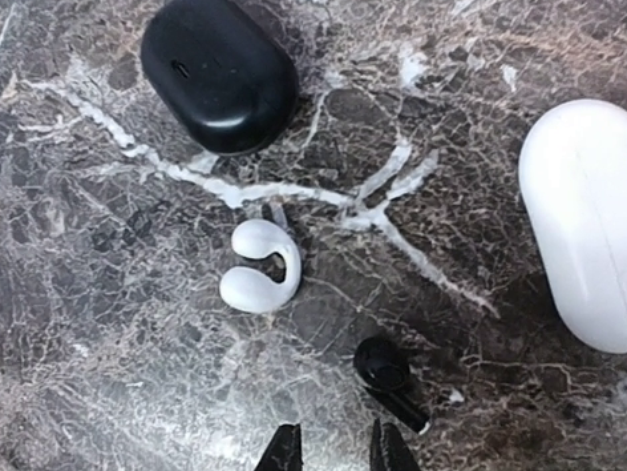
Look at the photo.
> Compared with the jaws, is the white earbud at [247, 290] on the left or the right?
Going by the photo, left.
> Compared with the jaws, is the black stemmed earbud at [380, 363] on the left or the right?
Going by the photo, right.
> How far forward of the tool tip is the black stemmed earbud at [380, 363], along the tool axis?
Roughly 26 mm ahead of the tips.
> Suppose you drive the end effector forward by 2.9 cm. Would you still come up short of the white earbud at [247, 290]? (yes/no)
Yes
